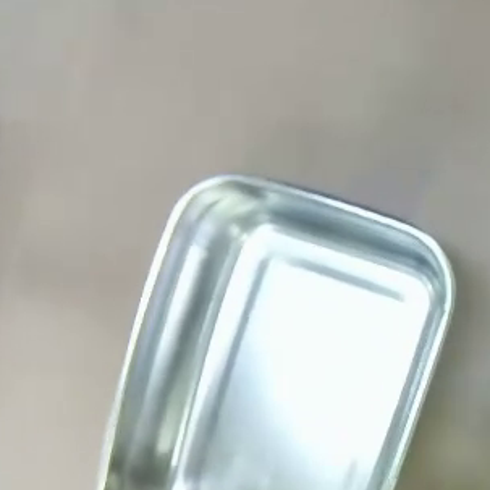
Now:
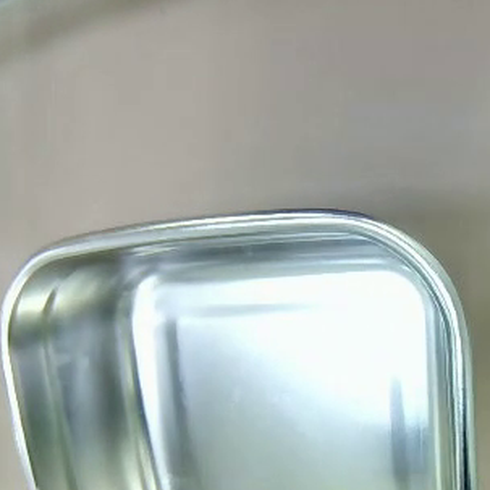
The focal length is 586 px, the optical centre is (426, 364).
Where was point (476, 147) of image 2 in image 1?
out of view
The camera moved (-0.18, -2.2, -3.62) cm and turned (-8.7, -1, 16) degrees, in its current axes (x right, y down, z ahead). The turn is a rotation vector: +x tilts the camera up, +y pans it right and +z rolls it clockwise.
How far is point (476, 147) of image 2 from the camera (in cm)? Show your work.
Same point in image 1: out of view, so can't triangulate
Depth ≈ 29.1 cm
